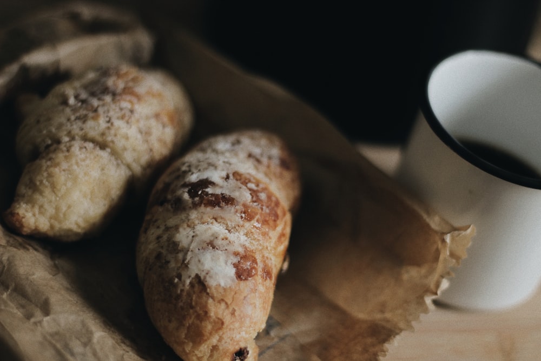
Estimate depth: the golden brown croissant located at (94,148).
By my estimate, the golden brown croissant located at (94,148) is 416 mm from the camera.
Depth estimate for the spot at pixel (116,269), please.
The distance from the camera to the spot at pixel (116,269) is 419 mm.
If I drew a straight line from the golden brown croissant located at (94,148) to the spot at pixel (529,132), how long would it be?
Between the golden brown croissant located at (94,148) and the spot at pixel (529,132), the distance is 233 mm.
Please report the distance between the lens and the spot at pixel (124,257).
The spot at pixel (124,257) lies at roughly 428 mm from the camera.
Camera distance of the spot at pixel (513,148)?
The spot at pixel (513,148) is at a depth of 440 mm.
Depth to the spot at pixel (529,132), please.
The spot at pixel (529,132) sits 436 mm from the camera.
